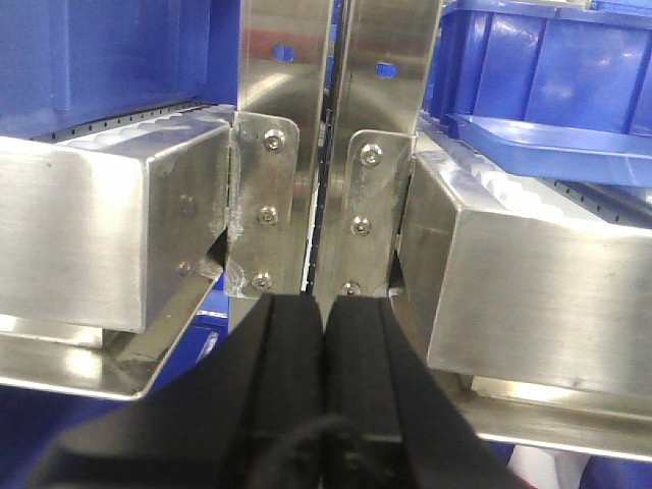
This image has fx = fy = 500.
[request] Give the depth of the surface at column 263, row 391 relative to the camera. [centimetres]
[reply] 8 centimetres
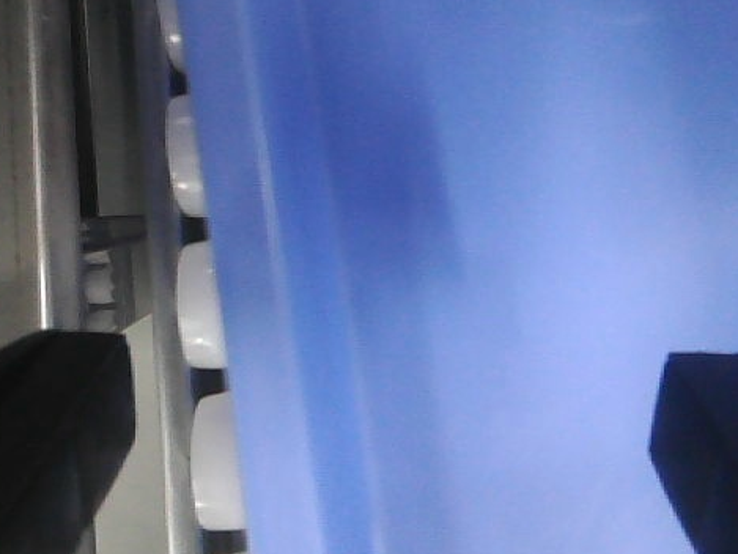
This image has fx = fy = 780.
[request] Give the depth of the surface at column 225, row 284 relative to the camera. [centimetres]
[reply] 15 centimetres
